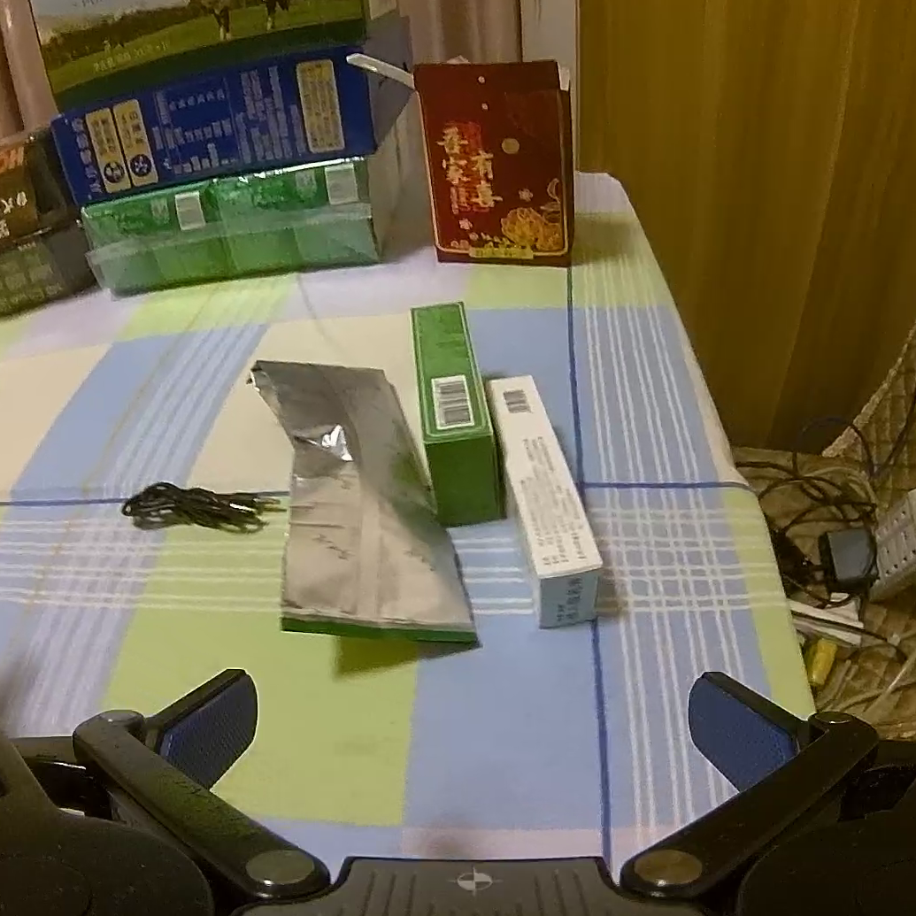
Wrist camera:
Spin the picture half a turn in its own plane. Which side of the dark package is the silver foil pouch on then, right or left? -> Left.
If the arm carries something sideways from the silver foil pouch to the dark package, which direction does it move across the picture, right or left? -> Left.
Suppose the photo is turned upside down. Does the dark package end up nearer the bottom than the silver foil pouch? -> Yes.
